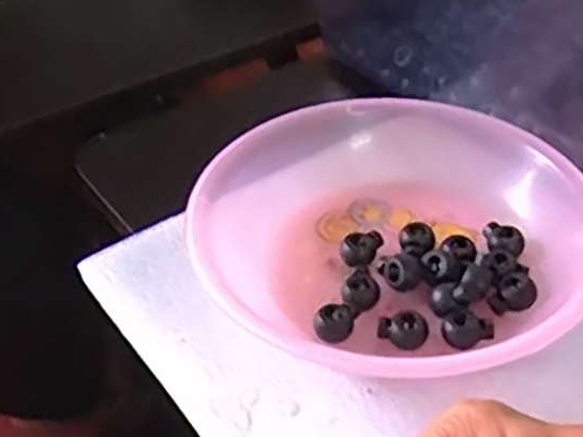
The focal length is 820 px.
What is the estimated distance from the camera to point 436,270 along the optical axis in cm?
38.2

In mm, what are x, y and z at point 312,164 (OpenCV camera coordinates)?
(11, -29, 444)

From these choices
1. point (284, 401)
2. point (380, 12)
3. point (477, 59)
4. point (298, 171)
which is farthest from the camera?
point (380, 12)

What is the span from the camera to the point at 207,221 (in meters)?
0.395

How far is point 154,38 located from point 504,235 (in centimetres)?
51.0

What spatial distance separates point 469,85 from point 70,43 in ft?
1.437

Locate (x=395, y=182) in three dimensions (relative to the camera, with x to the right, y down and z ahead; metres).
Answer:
(0.057, -0.019, 0.443)

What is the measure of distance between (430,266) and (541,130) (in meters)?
0.121

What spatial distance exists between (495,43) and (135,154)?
242mm

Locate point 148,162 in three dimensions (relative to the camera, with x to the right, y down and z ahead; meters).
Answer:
(-0.096, -0.038, 0.548)

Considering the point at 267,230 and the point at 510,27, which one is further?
the point at 510,27

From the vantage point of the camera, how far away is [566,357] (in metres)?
0.362

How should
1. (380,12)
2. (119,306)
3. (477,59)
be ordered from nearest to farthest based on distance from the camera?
(119,306) < (477,59) < (380,12)

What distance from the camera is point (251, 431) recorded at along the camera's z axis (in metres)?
0.344

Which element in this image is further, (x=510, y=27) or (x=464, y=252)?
(x=510, y=27)

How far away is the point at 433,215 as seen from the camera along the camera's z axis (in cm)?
43.4

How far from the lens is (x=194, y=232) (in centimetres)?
38.2

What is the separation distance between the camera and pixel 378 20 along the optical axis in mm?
566

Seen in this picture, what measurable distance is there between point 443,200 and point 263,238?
100 millimetres

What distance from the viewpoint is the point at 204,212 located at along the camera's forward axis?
397 millimetres

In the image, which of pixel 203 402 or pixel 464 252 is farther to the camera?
pixel 464 252

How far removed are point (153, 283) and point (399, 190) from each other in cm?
14.0

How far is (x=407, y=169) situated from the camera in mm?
443
